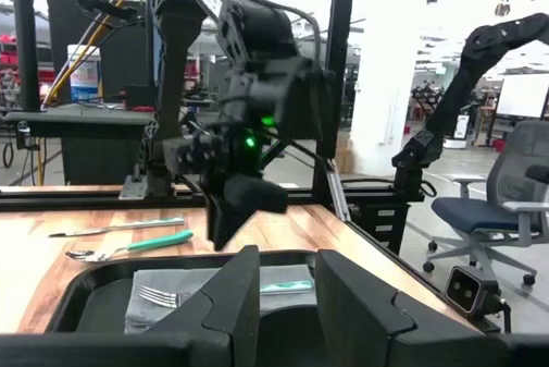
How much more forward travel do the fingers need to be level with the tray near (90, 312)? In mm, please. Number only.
235
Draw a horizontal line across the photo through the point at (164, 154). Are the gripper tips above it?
no
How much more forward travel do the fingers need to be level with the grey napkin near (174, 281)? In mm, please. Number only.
280
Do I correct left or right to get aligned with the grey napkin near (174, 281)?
left
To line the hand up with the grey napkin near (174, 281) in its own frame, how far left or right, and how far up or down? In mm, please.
left 113, down 191
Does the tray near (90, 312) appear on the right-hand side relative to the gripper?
no
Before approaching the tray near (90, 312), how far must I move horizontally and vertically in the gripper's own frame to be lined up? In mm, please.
left 201, down 202
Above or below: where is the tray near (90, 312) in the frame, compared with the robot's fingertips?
below
